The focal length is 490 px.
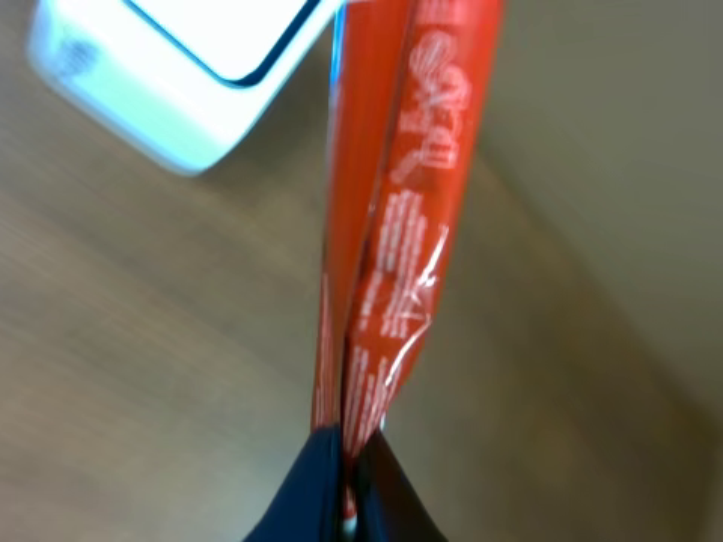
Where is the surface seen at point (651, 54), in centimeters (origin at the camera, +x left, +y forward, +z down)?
(-16.1, 27.2, -12.0)

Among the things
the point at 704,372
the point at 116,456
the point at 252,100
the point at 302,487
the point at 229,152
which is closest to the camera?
the point at 302,487

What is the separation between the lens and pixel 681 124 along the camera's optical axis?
0.986ft

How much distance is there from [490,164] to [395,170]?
0.348 m

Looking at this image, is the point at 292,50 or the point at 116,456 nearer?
the point at 292,50

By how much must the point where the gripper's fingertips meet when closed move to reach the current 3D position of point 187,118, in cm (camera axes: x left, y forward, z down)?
(7.4, 11.8, -10.2)

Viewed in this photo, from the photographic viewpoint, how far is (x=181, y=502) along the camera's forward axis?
0.260m

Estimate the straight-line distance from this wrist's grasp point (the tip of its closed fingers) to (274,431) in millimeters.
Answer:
212

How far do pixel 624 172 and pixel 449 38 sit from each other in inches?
13.13

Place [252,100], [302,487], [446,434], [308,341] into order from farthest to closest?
1. [446,434]
2. [308,341]
3. [252,100]
4. [302,487]

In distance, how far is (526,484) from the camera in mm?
425

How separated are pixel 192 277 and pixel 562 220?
319 mm

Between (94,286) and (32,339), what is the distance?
0.117 feet

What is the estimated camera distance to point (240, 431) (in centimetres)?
27.9

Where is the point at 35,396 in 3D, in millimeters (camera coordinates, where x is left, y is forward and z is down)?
(152, 222, 59)

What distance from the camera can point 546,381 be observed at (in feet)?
1.453

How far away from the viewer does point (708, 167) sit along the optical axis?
31.7cm

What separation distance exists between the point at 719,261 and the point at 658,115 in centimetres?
15.4

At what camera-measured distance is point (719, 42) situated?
251mm

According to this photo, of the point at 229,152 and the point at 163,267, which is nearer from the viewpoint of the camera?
the point at 163,267

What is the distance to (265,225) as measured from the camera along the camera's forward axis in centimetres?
29.1

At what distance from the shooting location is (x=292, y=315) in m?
0.300

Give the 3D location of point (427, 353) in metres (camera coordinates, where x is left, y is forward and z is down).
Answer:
(-0.048, 0.363, 0.061)

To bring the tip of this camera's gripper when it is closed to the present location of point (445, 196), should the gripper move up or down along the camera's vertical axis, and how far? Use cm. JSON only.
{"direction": "up", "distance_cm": 4.7}

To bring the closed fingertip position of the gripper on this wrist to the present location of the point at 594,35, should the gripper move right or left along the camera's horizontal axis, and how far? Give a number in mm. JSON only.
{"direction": "right", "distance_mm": 135}

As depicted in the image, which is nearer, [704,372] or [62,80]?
[62,80]
